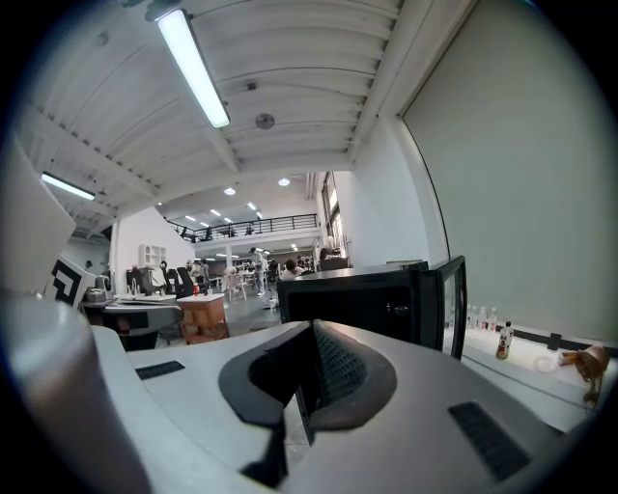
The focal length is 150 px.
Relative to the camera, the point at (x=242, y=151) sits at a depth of 2.07 m.
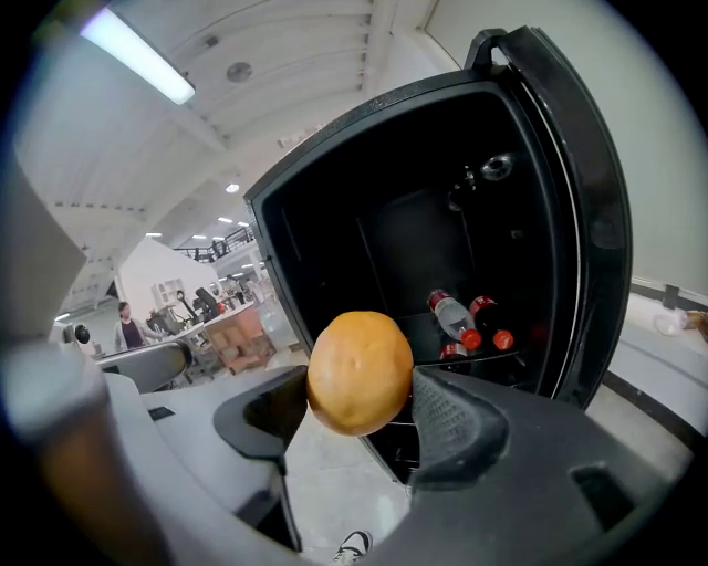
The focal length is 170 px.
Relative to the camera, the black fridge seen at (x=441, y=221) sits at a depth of 0.40 m.
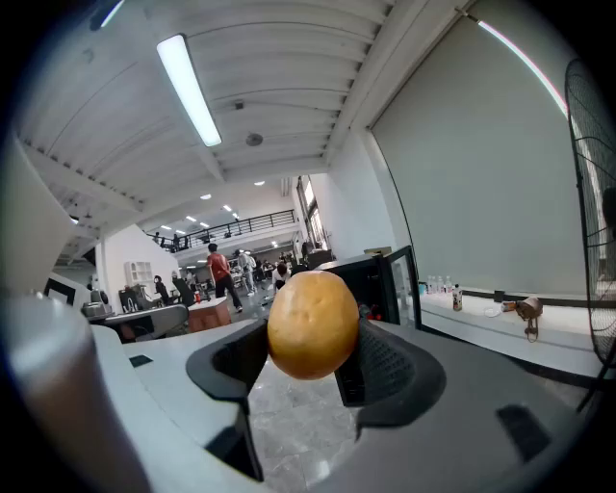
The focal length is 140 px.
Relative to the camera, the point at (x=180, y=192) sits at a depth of 2.18 m.
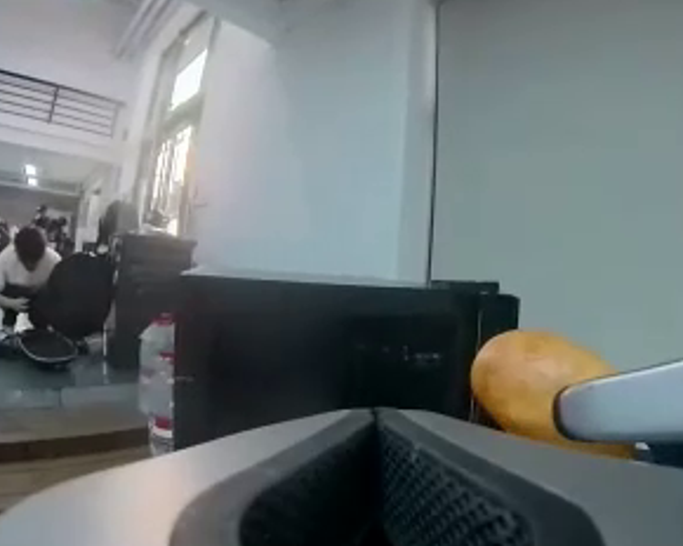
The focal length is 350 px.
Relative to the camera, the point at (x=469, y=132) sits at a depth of 1.64 m.
